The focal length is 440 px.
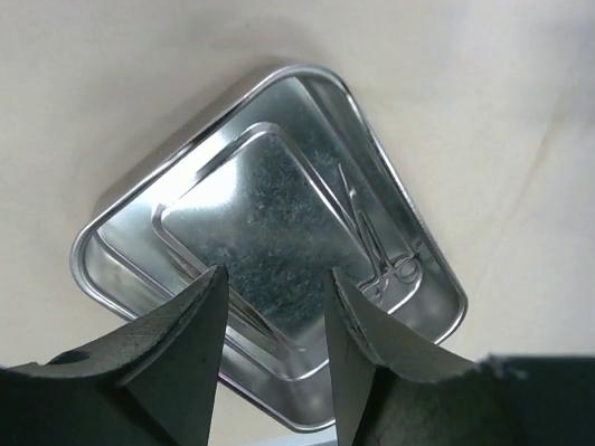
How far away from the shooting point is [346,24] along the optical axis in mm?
236

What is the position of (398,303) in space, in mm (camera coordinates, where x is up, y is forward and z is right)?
(-64, 351, 81)

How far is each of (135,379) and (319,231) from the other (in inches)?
9.32

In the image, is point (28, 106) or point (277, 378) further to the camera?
point (277, 378)

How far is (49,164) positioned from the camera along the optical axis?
21.7 centimetres

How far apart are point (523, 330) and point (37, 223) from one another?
439mm

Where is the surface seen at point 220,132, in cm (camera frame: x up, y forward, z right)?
(4.9, 24.0, -4.2)

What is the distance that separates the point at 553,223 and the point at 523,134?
0.104 metres

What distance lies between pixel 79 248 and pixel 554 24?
1.024ft

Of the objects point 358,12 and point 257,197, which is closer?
point 358,12

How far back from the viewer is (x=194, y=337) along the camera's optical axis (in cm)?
9.7

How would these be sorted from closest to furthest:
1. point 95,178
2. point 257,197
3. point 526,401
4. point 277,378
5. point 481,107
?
point 526,401
point 95,178
point 257,197
point 481,107
point 277,378

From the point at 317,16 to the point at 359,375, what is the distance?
8.05 inches

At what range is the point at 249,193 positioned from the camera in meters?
0.264

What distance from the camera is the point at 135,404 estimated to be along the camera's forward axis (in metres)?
0.063

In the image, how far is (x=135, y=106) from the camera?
0.717ft

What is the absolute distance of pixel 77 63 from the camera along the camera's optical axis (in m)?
0.200

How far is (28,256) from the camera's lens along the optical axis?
0.768ft

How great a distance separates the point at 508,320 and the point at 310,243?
0.811 ft

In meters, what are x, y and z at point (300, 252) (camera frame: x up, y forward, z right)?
(-0.020, 0.297, 0.002)

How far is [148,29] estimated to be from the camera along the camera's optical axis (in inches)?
8.04

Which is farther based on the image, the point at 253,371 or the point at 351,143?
the point at 253,371

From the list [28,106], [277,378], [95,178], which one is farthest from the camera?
[277,378]
